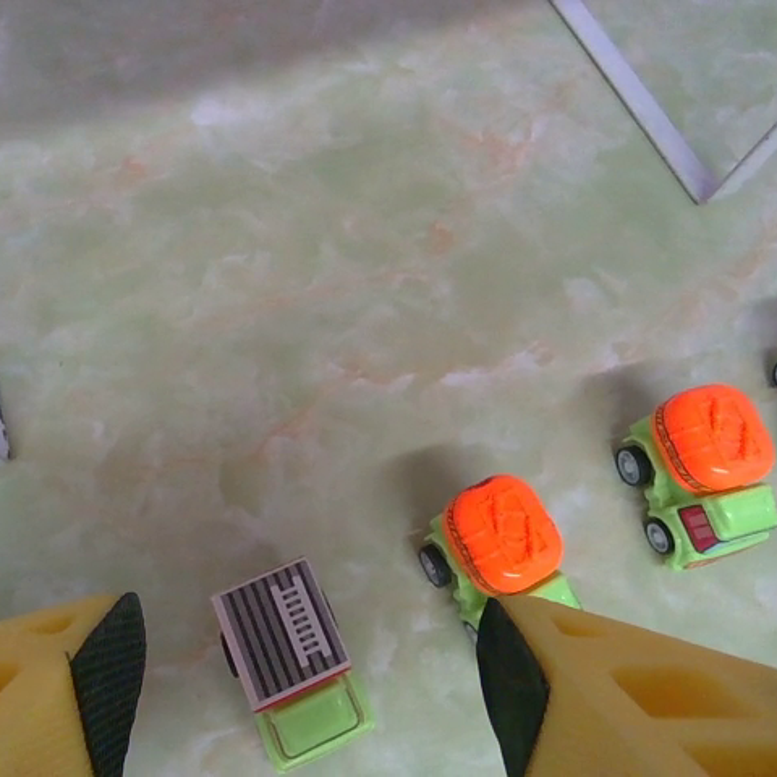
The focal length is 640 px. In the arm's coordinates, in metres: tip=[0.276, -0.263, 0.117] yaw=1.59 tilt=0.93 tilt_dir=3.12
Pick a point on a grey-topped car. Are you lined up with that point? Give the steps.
Grey-topped car: pixel (282, 640)
Going straight down, the gripper lands at: (301, 618)
Error right in the image ≈ -0.005 m
Error up in the image ≈ -0.005 m
Image right, in the arm's axes = (cos(yaw), sin(yaw)) = (cos(1.59), sin(1.59)) = (-0.019, 1.000)
Image up, in the arm's axes = (-sin(yaw), cos(yaw)) = (-1.000, -0.019)
Move = error right × image right + error up × image up = -0.005 × (-0.019, 1.000) + (-0.005) × (-1.000, -0.019) = (0.005, -0.005) m
Target = tip + move = (0.276, -0.263) + (0.005, -0.005) = (0.281, -0.268) m
Length of the move = √(0.005² + (-0.005)²) = 0.007 m
Lined up (within 0.02 m)? 0.007 < 0.02, so yes
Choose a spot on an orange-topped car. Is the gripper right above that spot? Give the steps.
Orange-topped car: pixel (504, 536)
Going straight down, the gripper lands at: (301, 618)
Error right in the image ≈ 0.051 m
Error up in the image ≈ 0.021 m
Image right, in the arm's axes = (cos(yaw), sin(yaw)) = (cos(1.59), sin(1.59)) = (-0.019, 1.000)
Image up, in the arm's axes = (-sin(yaw), cos(yaw)) = (-1.000, -0.019)
Move = error right × image right + error up × image up = 0.051 × (-0.019, 1.000) + 0.021 × (-1.000, -0.019) = (-0.022, 0.051) m
Target = tip + move = (0.276, -0.263) + (-0.022, 0.051) = (0.254, -0.212) m
Length of the move = √((-0.022)² + 0.051²) = 0.056 m
Lined up (within 0.02 m)? 0.056 ≥ 0.02, so no
